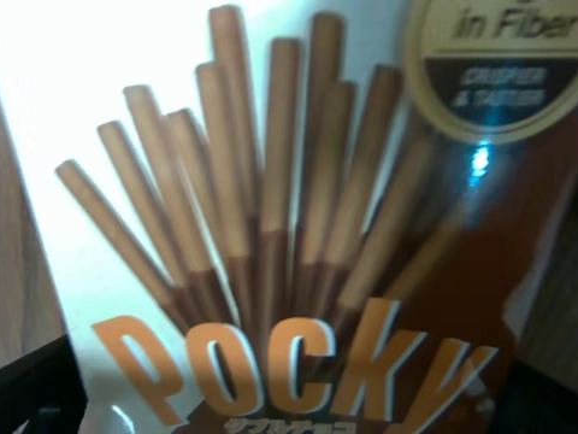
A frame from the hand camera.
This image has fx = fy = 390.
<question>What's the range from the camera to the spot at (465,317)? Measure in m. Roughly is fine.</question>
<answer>0.06 metres.</answer>
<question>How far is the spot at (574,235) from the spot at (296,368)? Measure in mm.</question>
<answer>70 millimetres.</answer>
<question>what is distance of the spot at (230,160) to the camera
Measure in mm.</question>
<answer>49 millimetres.</answer>
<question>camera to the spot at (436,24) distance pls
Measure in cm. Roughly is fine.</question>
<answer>4 centimetres.</answer>
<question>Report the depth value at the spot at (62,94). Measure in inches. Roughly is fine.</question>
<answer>2 inches.</answer>
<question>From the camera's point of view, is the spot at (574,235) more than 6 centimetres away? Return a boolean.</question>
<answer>True</answer>
